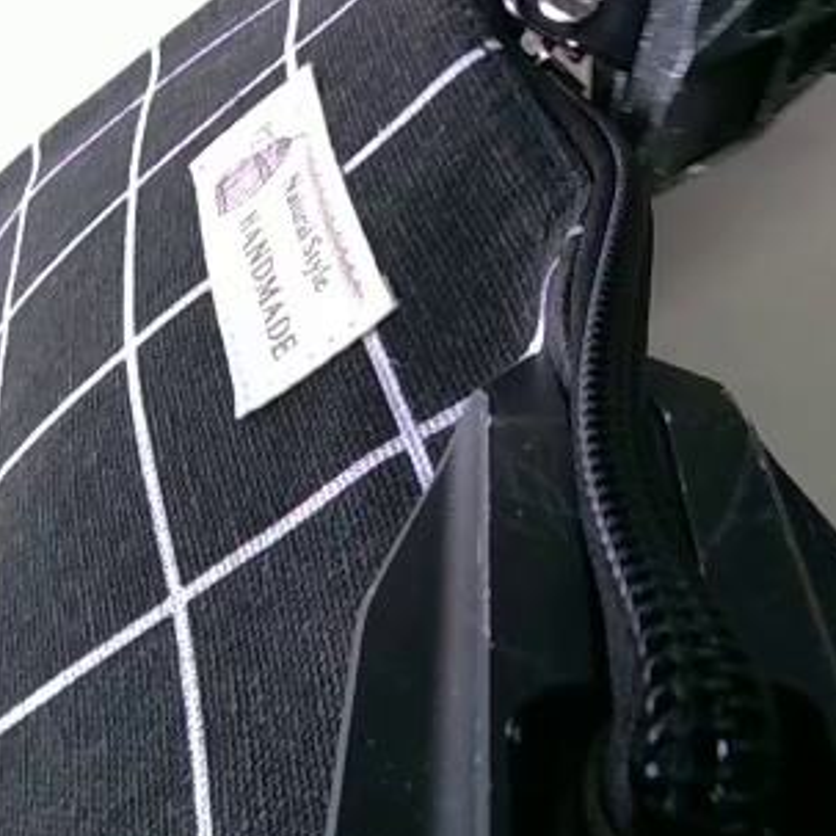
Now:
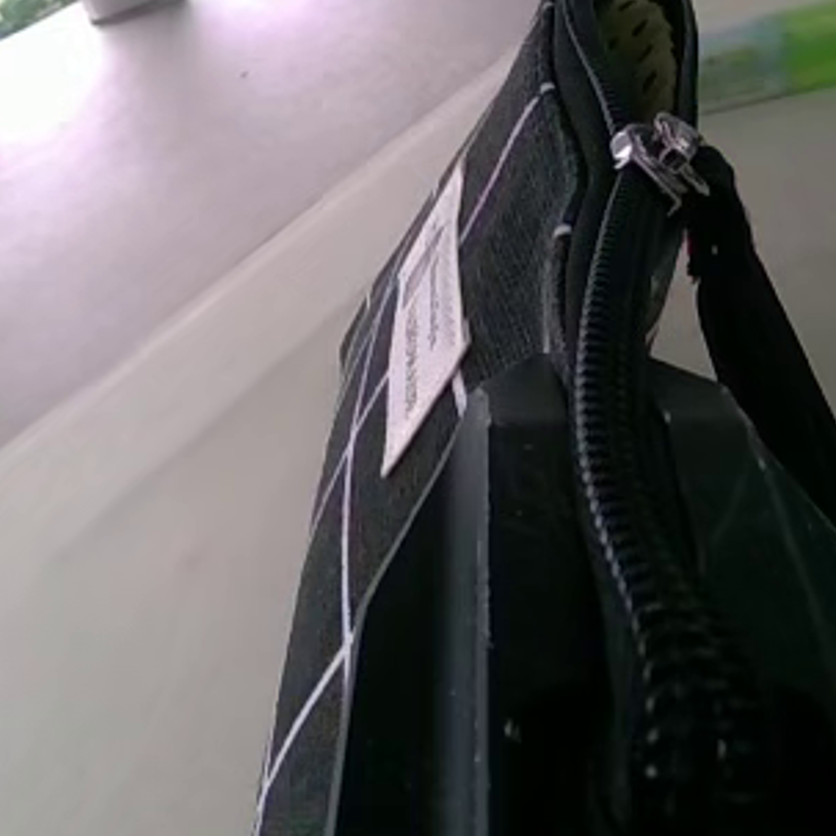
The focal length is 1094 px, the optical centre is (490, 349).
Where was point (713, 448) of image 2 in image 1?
on the gripper
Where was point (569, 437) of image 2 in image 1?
on the gripper
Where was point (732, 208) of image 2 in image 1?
on the gripper
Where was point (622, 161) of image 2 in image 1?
on the gripper
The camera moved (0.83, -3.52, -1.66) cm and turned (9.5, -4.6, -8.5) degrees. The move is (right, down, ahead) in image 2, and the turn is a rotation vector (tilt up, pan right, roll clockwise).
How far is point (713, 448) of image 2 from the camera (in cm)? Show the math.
Match in image 1: it moves with the camera, so can't triangulate
Estimated depth ≈ 7.5 cm
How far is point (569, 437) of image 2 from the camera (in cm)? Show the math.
Match in image 1: it moves with the camera, so can't triangulate
Estimated depth ≈ 7.4 cm
